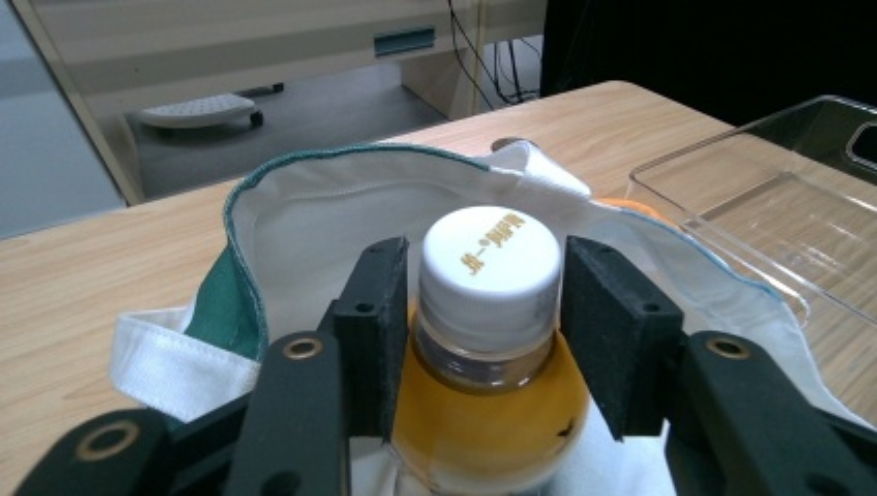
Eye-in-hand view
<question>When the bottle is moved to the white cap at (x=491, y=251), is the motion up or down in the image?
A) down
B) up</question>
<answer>B) up</answer>
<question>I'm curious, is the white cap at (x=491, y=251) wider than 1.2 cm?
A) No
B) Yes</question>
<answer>B) Yes</answer>
